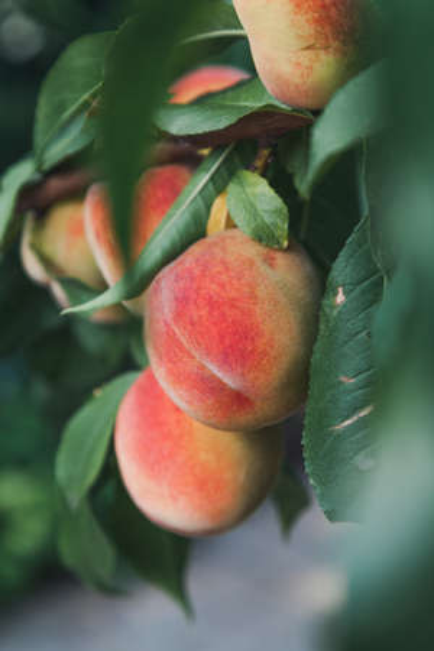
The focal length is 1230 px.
Question: i need the depth for the green leaf at column 345, row 382
Report lengths in cm. Tell me briefly.
Answer: Maybe 41.6 cm.

Question: Report the depth value at the peach at column 233, row 330. Report lengths in cm. Tell me briefly.
Answer: Looks like 44.1 cm.

Question: Looking at this photo, what's the depth of the spot at pixel column 290, row 274, in cm? Tell me briefly.
Answer: Around 44.8 cm.

Question: Estimate how far from the lens the spot at pixel column 320, row 441 is. Report lengths in cm. Tell me briefly.
Answer: 42.9 cm from the camera.

Question: What's the camera depth reading for the spot at pixel column 355, row 9, in cm? Answer in a sentence.
Answer: It's about 41.2 cm away.

Question: For this image, is the spot at pixel column 164, row 317 less than 73 cm away from the camera?
Answer: Yes.

Question: How far do you reckon the peach at column 233, row 330 is from the green leaf at column 345, row 382, in cm? Answer in a sentence.
Answer: The distance is about 4.8 cm.

Question: The spot at pixel column 164, row 317 from the spot at pixel column 320, row 441, distance, in cm? Tell me briefly.
Answer: Somewhere around 7.7 cm.

